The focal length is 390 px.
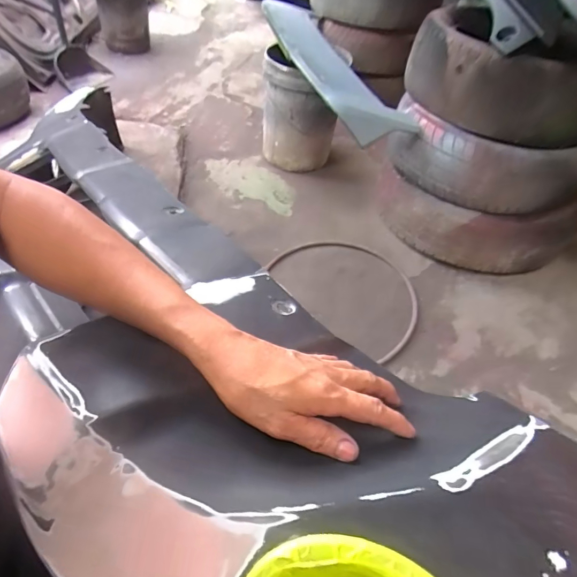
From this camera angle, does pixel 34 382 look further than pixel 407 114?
No

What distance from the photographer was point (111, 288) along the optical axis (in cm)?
30.9

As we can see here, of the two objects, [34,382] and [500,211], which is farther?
[500,211]

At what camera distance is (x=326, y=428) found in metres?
0.30

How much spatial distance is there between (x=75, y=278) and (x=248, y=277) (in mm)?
202

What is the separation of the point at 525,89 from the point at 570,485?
35.32 inches

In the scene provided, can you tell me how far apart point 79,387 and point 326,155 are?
126.9cm

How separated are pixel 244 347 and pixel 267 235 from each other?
0.93m

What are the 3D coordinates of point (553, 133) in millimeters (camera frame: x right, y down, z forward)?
(636, -376, 1006)

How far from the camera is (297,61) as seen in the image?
1095mm

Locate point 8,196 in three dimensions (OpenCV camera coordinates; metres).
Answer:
(-0.231, -0.076, 0.301)

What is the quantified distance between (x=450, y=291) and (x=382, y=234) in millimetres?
288

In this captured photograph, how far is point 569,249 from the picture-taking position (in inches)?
49.96

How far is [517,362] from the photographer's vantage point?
3.456ft

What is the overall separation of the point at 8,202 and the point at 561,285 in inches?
52.92

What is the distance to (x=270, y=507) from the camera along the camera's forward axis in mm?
272

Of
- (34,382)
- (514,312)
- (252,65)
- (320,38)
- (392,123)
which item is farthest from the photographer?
(252,65)

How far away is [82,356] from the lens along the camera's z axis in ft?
1.06

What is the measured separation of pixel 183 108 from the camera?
1.71 metres

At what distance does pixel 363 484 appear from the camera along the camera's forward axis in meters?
0.28

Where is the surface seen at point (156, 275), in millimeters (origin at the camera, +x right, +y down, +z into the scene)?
(-114, -11, 324)

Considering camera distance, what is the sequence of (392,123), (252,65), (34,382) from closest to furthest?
(34,382) < (392,123) < (252,65)

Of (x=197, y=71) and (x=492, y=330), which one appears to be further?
(x=197, y=71)
